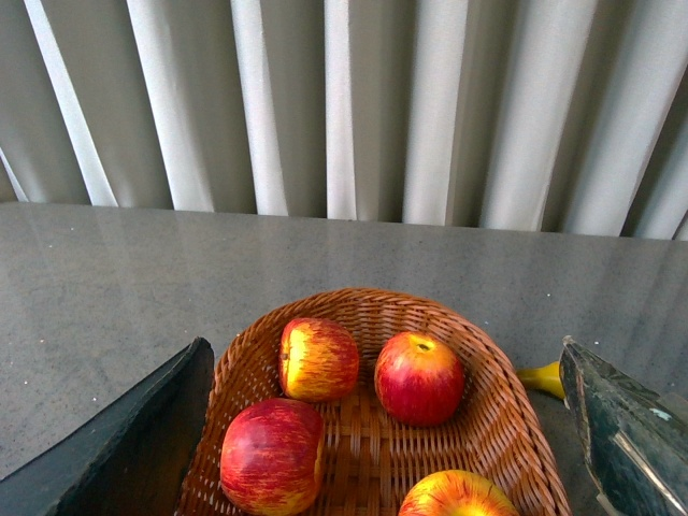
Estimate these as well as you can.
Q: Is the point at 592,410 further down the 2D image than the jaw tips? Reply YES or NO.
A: YES
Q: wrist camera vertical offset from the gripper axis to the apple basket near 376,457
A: down by 22.0 cm
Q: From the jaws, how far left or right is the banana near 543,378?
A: right by 17.6 cm
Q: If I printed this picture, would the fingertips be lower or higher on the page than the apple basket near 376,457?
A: higher
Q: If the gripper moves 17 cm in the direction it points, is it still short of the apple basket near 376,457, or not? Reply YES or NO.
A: NO
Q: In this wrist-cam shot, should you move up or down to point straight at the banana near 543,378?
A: down
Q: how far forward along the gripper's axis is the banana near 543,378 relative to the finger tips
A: about 20.9 cm
